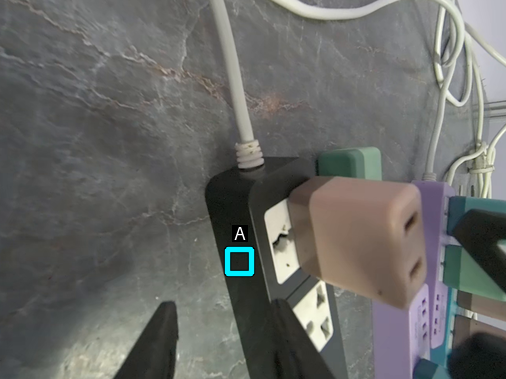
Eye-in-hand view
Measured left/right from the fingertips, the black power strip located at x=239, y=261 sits 1 cm to the right.
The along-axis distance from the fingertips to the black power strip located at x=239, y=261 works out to 3 cm.
